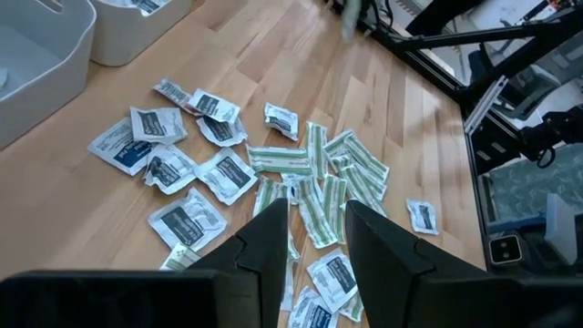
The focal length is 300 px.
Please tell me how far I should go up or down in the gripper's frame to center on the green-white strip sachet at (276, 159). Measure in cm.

Down: 6.0 cm

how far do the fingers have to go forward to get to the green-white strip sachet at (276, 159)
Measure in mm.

244 mm

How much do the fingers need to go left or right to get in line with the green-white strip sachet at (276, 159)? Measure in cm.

Left: 3.2 cm

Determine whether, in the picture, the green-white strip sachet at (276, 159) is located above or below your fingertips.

Above

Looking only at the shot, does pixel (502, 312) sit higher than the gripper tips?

No

